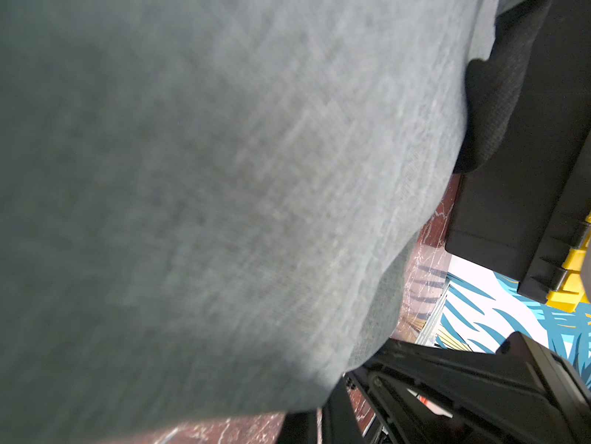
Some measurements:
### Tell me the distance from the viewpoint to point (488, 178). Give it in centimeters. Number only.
29.6

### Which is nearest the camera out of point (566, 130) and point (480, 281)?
point (566, 130)

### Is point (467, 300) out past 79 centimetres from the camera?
Nope

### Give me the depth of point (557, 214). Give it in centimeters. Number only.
24.8

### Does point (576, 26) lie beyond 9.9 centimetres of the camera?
Yep

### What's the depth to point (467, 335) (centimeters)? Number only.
55.8

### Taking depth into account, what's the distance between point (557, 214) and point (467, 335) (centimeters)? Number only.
42.4

